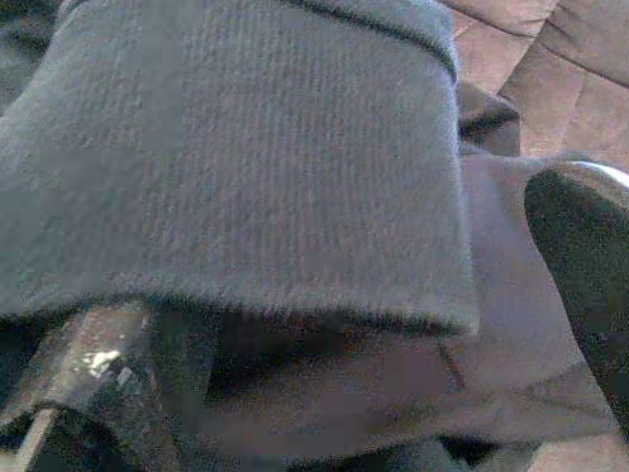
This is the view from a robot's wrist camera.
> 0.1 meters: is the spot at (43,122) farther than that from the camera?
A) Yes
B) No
B) No
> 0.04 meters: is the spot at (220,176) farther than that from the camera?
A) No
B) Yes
B) Yes
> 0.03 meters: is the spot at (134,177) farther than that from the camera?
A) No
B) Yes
B) Yes
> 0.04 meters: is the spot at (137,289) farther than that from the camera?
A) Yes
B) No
A) Yes
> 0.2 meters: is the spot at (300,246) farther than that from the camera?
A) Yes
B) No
B) No
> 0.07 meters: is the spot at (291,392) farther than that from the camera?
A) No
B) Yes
B) Yes
